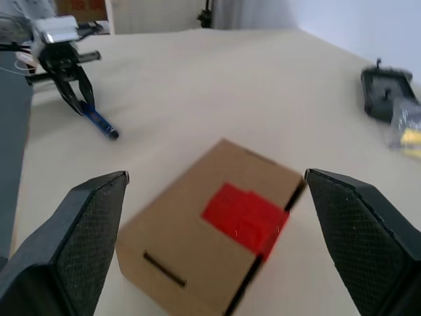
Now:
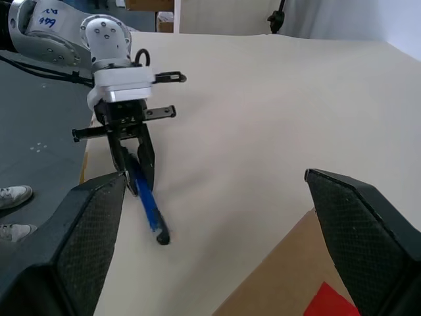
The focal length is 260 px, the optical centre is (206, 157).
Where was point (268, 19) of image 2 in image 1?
[198, 18]
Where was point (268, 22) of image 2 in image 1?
[198, 20]
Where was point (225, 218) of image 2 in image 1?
[161, 173]
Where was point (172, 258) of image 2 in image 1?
hidden
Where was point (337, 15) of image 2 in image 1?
[258, 10]
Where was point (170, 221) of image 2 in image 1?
hidden
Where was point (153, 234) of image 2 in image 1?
hidden
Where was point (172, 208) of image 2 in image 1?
hidden
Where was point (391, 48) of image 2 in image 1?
[302, 33]
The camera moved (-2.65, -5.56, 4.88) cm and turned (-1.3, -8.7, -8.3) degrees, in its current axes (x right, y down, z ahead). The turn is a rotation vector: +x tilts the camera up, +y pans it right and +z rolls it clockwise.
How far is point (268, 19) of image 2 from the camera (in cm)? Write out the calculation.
In image 1: (198, 18)
Lens distortion: small
Corrected for the turn = (198, 18) rotated by (1.3, 8.7, 8.3) degrees = (259, 12)
Shift in x = 259 − 268 = -9 px, too small to triangulate
Depth ≈ 94.5 cm
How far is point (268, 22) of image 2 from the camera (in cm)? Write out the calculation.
In image 1: (198, 20)
Lens distortion: small
Corrected for the turn = (198, 20) rotated by (1.3, 8.7, 8.3) degrees = (259, 14)
Shift in x = 259 − 268 = -9 px, too small to triangulate
Depth ≈ 99.1 cm
